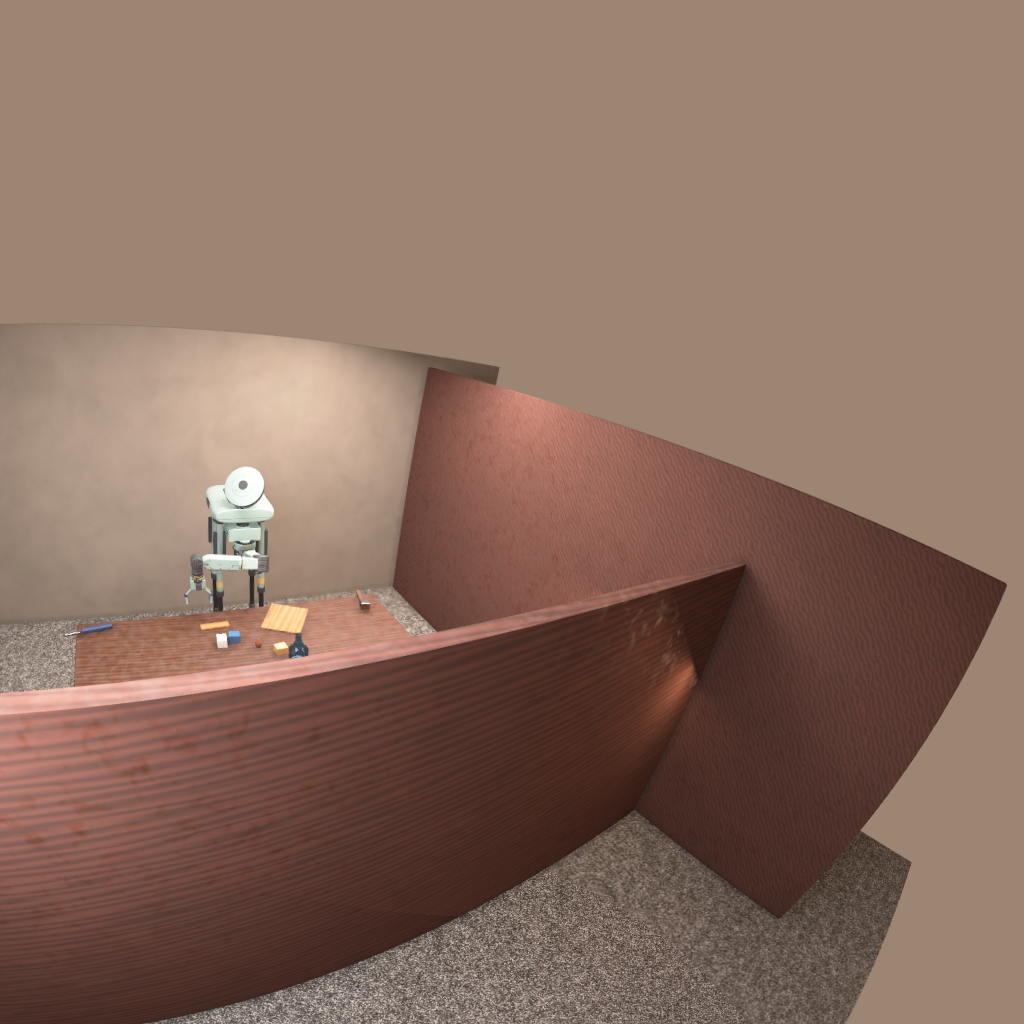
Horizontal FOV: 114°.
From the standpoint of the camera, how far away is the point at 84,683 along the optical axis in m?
1.629

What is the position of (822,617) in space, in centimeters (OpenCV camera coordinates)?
(136.6, 46.4, 195.9)

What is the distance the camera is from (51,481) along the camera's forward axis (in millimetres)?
2570

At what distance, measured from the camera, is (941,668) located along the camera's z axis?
1.527 m

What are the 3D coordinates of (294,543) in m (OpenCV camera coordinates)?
(-1.816, 0.263, 4.050)

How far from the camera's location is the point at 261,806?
0.953 meters

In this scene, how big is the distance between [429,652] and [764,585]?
1.720 metres

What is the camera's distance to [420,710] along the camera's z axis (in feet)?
3.835

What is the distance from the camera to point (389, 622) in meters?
2.845

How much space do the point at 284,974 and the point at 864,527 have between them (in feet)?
9.598

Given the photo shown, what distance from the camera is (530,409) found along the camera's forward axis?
10.888 ft

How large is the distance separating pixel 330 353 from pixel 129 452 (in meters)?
1.691

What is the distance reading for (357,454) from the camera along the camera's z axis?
414.4 centimetres

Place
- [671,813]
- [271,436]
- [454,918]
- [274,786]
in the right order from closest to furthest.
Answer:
[274,786] → [454,918] → [671,813] → [271,436]

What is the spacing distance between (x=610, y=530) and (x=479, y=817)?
5.721 feet

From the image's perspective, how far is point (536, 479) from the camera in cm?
330.4

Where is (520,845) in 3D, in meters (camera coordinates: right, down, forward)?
(0.036, 1.426, 1.893)

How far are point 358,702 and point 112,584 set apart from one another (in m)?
3.409

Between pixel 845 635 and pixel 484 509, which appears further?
pixel 484 509

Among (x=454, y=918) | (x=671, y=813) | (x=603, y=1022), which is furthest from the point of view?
(x=671, y=813)

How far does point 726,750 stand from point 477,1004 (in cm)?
171.8

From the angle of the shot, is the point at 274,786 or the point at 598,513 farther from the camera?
the point at 598,513

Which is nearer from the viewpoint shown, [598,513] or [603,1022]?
[603,1022]
